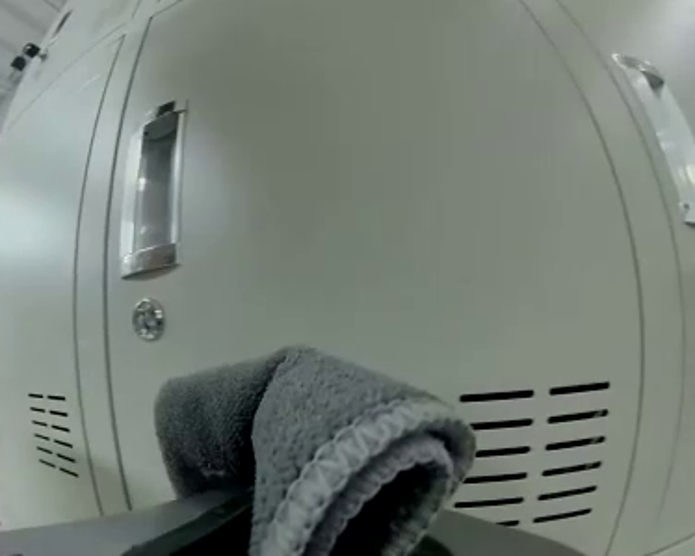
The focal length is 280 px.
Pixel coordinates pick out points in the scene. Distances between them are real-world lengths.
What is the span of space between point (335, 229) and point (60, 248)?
190mm

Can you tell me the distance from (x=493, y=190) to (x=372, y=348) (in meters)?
0.078

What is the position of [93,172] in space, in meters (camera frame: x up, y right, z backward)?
(0.083, -0.164, -0.144)

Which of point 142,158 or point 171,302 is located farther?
point 142,158

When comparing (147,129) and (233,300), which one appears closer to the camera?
(233,300)

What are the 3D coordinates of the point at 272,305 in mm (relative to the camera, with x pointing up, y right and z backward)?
(-11, -30, -109)

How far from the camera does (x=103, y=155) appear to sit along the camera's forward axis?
145 millimetres

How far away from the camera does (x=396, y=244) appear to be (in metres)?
0.110

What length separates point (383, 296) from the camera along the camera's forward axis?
106 millimetres

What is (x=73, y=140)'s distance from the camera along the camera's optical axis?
0.518 ft

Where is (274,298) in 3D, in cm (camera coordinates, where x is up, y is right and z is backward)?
(-0.8, -2.9, -11.0)

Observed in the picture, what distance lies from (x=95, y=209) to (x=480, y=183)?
20.7 centimetres

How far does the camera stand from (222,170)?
4.99 inches

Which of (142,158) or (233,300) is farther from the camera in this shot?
(142,158)

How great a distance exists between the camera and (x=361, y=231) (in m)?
0.112

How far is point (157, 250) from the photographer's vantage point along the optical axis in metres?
0.122

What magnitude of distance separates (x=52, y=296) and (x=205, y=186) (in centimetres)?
14.0

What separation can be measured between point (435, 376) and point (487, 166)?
8.5cm

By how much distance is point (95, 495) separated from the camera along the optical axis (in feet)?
0.316

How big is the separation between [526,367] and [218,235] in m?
0.136

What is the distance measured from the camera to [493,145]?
0.376 feet
